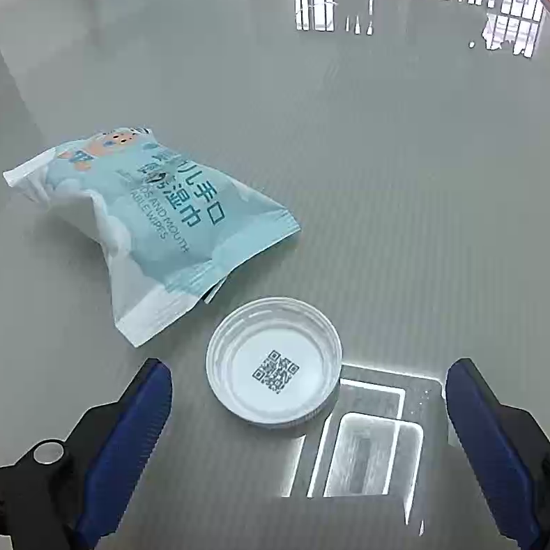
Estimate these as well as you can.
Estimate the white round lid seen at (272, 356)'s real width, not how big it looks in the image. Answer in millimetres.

40mm.

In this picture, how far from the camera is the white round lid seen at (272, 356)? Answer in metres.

0.124m.

